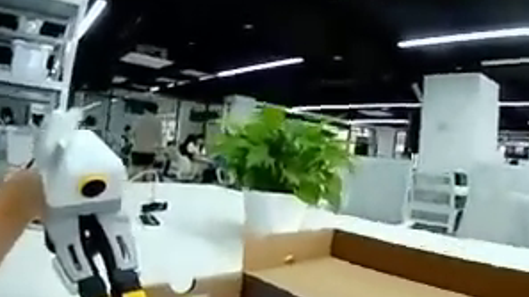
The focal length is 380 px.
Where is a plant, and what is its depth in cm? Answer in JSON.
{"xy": [275, 152], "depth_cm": 86.6}
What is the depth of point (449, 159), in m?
5.177
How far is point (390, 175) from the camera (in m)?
2.100
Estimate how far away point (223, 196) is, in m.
1.698
